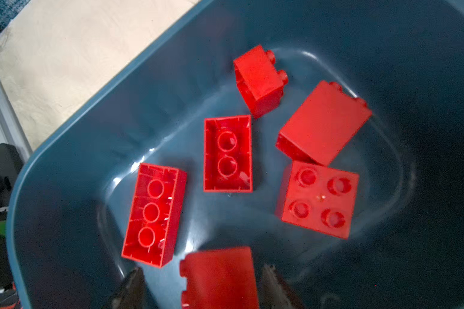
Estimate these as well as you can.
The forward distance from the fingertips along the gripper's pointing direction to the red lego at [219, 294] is 1.0 centimeters.
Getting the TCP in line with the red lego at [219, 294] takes 0.9 centimeters to the right and 2.3 centimeters down.
